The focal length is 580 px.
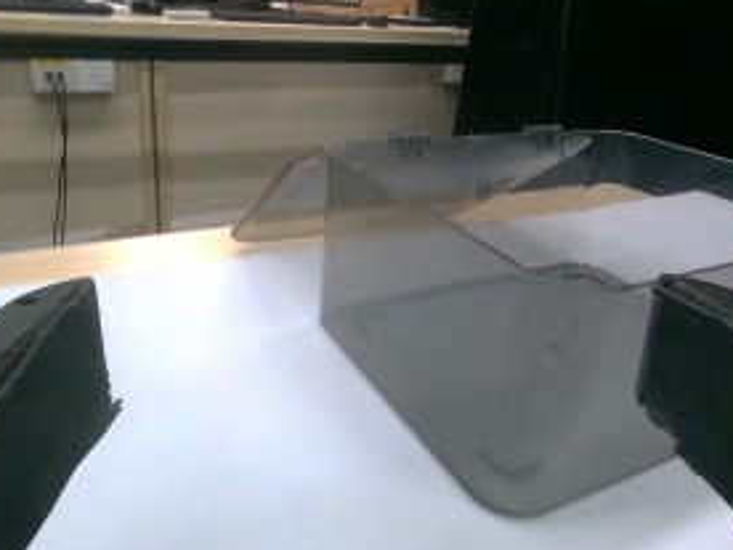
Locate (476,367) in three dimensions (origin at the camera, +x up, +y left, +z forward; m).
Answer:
(-0.033, -0.039, 0.212)

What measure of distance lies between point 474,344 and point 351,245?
0.290ft

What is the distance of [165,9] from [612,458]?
5.473 feet

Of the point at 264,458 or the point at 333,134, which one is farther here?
the point at 333,134

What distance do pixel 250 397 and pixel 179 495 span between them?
2.41 inches

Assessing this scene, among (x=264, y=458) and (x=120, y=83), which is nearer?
(x=264, y=458)

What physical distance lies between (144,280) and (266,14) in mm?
1464

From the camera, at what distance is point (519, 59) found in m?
1.428

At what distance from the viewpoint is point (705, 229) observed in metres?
0.357

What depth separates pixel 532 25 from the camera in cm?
140.6

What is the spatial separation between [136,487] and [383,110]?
1612mm

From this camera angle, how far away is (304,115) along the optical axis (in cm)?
157.9

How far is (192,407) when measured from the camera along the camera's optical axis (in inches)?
9.86

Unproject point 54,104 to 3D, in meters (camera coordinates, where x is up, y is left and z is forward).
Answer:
(0.374, 0.687, 1.201)

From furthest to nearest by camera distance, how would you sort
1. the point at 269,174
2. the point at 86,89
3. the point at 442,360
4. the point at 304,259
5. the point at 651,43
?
the point at 269,174
the point at 651,43
the point at 86,89
the point at 304,259
the point at 442,360

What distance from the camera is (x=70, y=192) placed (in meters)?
1.310

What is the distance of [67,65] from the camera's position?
1.173 metres

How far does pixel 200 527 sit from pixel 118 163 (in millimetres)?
1324

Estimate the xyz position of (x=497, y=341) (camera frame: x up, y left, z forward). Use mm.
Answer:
(-22, -44, 201)

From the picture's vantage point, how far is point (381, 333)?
26.7 centimetres

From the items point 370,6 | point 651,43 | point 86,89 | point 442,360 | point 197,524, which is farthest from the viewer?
point 370,6

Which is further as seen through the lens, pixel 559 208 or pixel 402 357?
pixel 559 208

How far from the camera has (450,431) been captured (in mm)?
231
